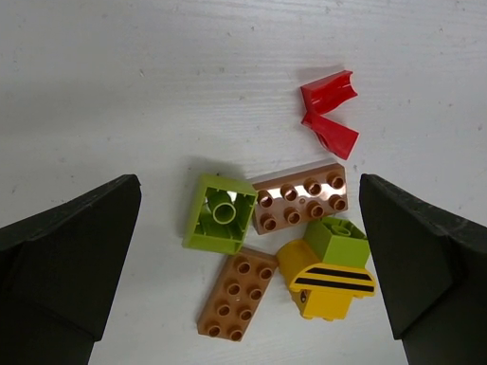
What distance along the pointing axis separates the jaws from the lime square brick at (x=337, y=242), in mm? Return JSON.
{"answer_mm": 14}
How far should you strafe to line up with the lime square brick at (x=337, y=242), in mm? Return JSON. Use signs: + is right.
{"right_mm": 53}
